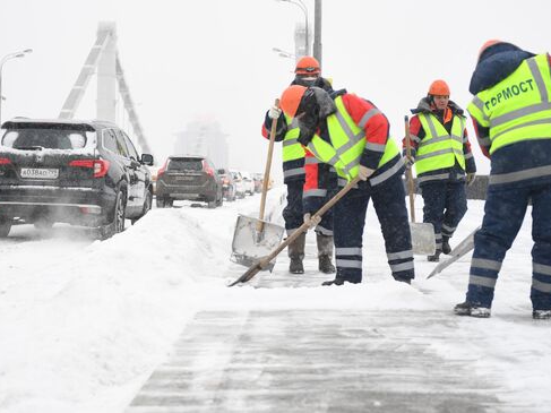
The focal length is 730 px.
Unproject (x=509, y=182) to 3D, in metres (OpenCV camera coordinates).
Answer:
(1.40, -0.14, 4.35)

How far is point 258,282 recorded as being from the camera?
6029 millimetres

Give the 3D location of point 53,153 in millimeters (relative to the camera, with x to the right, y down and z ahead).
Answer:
(-2894, -694, 9566)

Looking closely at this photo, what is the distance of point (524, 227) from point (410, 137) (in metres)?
5.57

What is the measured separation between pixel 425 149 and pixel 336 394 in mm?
5648

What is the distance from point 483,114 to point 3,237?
7853mm

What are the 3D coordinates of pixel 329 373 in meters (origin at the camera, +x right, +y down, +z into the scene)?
(0.23, 0.72, 3.12)

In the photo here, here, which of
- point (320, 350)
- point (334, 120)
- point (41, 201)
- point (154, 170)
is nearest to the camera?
point (320, 350)

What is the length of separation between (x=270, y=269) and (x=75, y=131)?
461 centimetres

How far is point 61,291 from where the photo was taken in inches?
163

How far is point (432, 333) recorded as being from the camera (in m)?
3.91

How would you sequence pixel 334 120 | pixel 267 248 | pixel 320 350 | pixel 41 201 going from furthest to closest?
pixel 41 201 → pixel 267 248 → pixel 334 120 → pixel 320 350

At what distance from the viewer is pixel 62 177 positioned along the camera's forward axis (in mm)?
9541

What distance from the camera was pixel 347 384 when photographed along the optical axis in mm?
2971

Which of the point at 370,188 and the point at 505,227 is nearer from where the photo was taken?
the point at 505,227

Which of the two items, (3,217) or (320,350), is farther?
(3,217)

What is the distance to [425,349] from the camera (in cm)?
356

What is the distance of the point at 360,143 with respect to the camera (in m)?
5.47

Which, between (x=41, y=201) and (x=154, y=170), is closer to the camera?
(x=41, y=201)

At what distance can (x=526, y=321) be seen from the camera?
4.24 metres

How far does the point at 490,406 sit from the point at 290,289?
2.49 metres

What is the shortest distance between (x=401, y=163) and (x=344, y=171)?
0.46 meters

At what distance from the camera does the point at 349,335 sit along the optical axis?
3.84 meters
